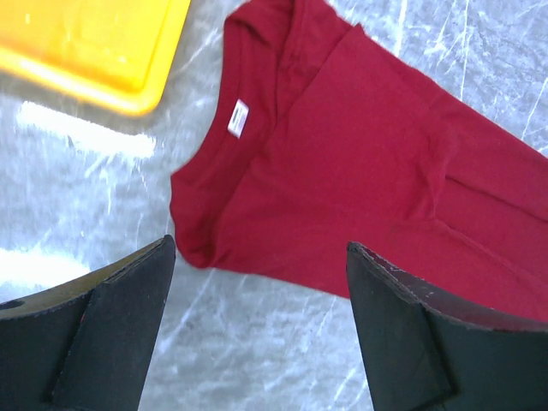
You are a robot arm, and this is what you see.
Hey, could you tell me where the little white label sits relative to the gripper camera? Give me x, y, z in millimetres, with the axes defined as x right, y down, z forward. -32, -75, 299
